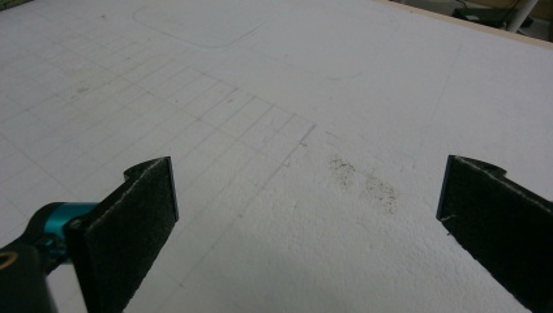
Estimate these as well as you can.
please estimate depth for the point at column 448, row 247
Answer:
0.160 meters
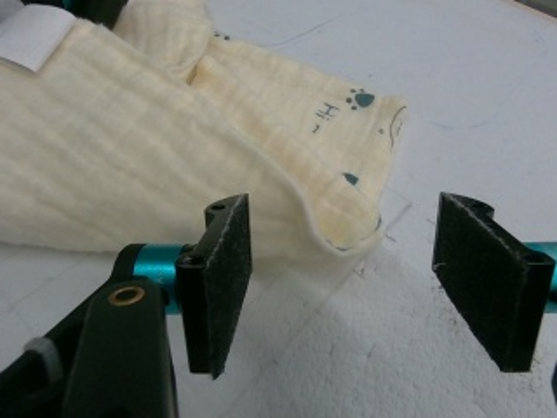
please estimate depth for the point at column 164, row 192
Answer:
0.133 meters
